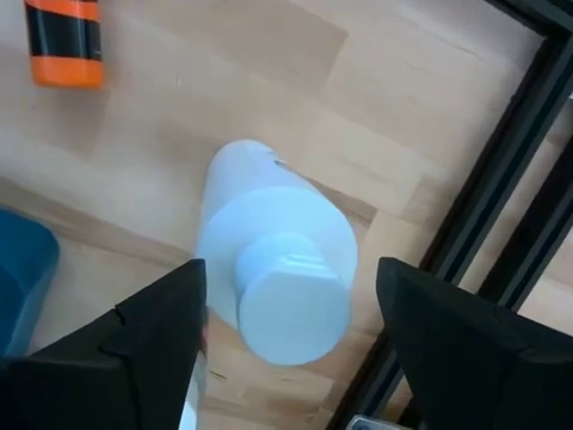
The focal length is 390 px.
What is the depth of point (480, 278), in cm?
27.9
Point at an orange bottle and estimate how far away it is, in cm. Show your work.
Pixel: (63, 19)
Edges: (30, 46), (99, 41)
Size in the image = √((99 − 30)² + (46 − 41)²) = 69 px
Actual size ≈ 3.2 cm
Distance = focal length × actual size ÷ size in the image = 390 × 3.2 ÷ 69 = 18.1 cm
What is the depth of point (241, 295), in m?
0.090
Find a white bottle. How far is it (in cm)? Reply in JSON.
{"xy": [278, 251], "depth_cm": 9.8}
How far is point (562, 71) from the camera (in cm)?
23.1
